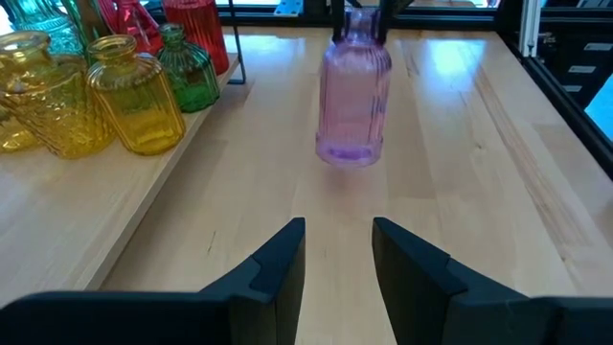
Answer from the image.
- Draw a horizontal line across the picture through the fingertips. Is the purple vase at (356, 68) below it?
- No.
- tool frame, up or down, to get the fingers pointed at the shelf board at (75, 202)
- Down.
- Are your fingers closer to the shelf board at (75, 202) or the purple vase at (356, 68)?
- The purple vase.
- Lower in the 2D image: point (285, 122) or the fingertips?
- The fingertips.
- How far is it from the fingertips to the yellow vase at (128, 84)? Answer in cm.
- 22.9 centimeters.
